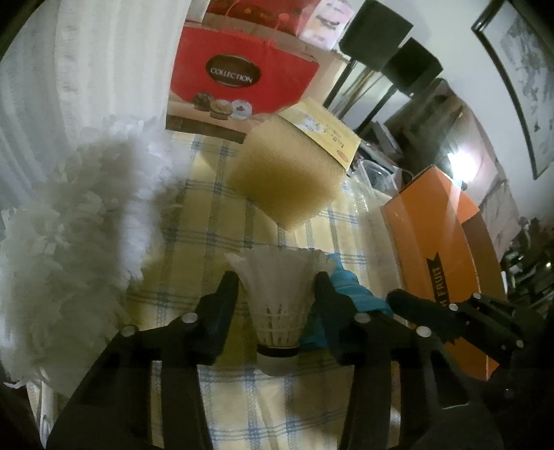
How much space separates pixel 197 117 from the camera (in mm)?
450

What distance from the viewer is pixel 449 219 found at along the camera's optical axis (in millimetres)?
168

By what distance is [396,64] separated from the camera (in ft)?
1.77

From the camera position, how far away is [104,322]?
78mm

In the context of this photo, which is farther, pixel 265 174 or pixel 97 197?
pixel 265 174

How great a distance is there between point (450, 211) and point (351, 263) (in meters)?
0.12

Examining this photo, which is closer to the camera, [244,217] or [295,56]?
[244,217]

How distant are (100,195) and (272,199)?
122mm

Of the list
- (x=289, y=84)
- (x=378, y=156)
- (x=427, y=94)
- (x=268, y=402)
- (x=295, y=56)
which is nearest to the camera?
(x=268, y=402)

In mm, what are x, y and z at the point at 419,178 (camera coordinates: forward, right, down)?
(215, 179, -56)

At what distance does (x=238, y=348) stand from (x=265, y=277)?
5.8 cm

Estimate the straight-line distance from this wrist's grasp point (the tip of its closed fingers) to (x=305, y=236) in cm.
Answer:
6.9

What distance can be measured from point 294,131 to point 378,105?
841 mm

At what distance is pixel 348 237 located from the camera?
21.1 cm

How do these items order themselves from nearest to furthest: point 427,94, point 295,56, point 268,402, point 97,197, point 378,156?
point 97,197, point 268,402, point 295,56, point 378,156, point 427,94

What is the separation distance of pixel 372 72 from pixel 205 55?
76.5 cm

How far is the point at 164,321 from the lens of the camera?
112 millimetres

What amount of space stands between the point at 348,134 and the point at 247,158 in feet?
0.37

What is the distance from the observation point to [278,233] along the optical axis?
179mm

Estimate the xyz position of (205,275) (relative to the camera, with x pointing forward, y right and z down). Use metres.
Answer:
(0.138, -0.048, 0.036)

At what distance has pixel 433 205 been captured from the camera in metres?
0.19

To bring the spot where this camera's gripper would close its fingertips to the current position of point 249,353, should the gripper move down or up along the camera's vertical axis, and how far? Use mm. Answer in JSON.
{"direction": "down", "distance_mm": 51}

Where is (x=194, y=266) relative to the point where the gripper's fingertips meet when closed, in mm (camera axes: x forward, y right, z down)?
(7, -55, -5)

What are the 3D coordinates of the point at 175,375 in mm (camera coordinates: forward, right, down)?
(46, -29, 45)

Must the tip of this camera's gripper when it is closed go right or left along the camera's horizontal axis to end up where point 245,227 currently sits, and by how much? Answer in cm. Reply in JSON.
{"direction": "left", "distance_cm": 2.3}

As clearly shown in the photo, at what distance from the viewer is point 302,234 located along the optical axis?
189 millimetres

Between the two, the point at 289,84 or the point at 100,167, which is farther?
the point at 289,84
